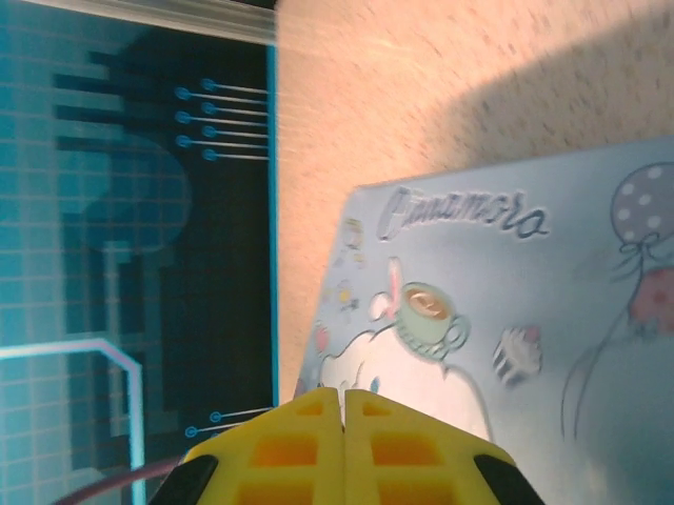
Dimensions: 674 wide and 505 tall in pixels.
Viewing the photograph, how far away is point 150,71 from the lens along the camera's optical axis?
61.7 cm

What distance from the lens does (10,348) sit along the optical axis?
1.849 ft

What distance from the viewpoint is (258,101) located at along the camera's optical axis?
685 mm

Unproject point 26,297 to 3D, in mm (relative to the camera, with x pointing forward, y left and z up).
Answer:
(569, 435, -57)

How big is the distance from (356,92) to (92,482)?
2.185ft

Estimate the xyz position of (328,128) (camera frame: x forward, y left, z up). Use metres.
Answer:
(0.433, 0.011, 0.134)

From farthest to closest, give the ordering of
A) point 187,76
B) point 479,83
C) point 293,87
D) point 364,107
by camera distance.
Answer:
point 187,76, point 293,87, point 364,107, point 479,83

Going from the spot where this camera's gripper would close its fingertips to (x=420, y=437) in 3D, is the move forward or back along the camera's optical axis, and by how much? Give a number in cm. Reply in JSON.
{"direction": "back", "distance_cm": 2.3}

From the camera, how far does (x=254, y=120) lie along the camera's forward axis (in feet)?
2.242

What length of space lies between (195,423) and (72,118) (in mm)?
499

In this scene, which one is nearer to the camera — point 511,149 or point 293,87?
point 511,149

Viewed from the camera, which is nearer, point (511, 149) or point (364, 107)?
point (511, 149)

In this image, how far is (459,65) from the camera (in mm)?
244

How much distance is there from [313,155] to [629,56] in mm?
351

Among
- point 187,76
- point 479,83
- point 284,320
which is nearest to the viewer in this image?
point 479,83

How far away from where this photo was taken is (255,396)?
2.306 feet

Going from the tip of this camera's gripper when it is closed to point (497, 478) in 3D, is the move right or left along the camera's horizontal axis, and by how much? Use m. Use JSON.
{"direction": "right", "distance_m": 0.021}

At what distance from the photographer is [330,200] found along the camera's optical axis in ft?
1.413

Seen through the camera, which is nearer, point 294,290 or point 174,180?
point 294,290

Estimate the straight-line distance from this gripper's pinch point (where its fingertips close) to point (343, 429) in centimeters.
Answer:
2.2

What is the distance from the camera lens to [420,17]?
0.913 ft

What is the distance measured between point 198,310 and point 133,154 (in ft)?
0.852

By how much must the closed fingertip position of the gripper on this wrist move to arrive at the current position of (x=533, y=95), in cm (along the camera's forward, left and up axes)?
(10.3, -9.2, 11.2)

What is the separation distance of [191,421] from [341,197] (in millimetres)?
481

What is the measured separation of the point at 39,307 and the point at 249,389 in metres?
0.334

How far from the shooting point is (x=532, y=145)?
19.7 cm

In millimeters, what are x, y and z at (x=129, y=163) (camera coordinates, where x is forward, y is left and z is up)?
(613, 314, 140)
